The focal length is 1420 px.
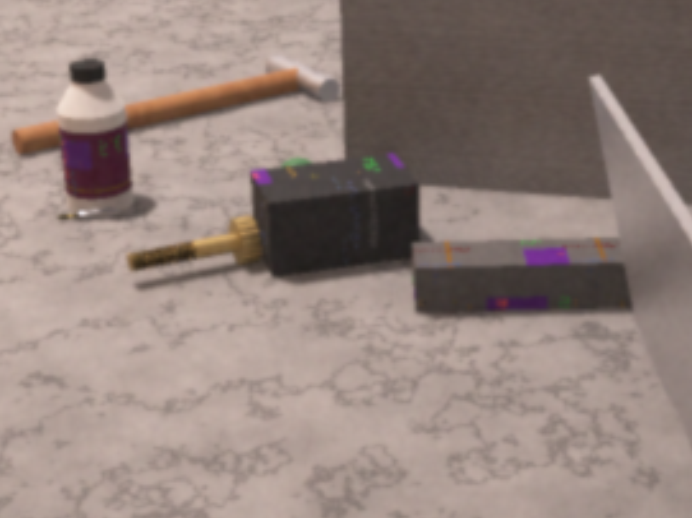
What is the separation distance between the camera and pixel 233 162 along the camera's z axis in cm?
135.7

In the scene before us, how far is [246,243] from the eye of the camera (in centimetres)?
112.6

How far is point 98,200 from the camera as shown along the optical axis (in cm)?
124.3

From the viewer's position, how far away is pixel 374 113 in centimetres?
127.2

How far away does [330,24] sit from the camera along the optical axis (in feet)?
5.855

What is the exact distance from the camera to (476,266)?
1046mm

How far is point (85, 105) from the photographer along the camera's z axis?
3.975ft

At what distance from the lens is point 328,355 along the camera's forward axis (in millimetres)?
1009

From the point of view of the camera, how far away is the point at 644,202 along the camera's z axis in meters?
0.828
